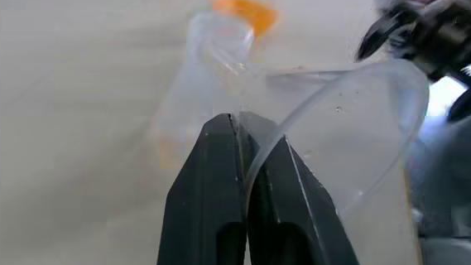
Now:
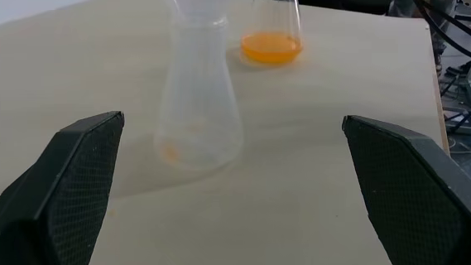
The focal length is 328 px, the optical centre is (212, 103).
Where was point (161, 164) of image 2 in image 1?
[151, 171]
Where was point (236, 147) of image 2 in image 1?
hidden
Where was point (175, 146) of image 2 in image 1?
[162, 147]
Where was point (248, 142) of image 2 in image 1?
hidden
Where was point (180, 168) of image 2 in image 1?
[172, 175]
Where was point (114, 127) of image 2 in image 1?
on the gripper
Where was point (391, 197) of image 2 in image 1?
on the gripper
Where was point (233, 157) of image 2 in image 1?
hidden
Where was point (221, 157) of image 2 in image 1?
hidden
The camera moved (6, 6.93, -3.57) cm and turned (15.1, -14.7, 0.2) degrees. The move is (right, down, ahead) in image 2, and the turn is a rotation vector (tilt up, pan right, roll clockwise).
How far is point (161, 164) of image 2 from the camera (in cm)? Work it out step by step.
Match in image 1: (151, 171)
Lens distortion: small
Without the rotation = (151, 171) rotated by (-15.1, 14.7, -0.2) degrees = (235, 267)
Shift in y = 267 - 164 = 103 px
Pixels from centre = 267 - 103 = 164 px
Depth = (focal length * move down - pixels from centre * move ahead) / shift = (328 * 6.93 - 164 * (-3.57)) / 103 = (2273.04 - (-585.48)) / 103 = 2858.52 / 103 = 27.8 cm
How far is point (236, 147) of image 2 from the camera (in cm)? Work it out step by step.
Match in image 1: hidden, so can't triangulate
Estimated depth ≈ 29.5 cm
